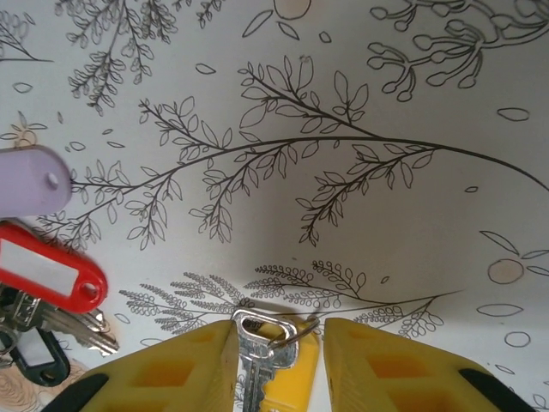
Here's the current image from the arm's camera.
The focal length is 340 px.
1. If the gripper ignored the item closer to the image's bottom edge, which of the red tag at (51, 275) or the yellow-tagged key at (256, 339) would it pick?
the red tag
2. To grab the red tag at (51, 275), should the gripper head left or right in the camera's view?
left
3. In a horizontally flipped copy of this photo, is the red tag at (51, 275) to the left or right of the yellow-tagged key at (256, 339)?
right
4. To keep a tool well away from the lilac tag at (30, 180), on which side of the yellow-tagged key at (256, 339) should it wait, right or left in the image?
right
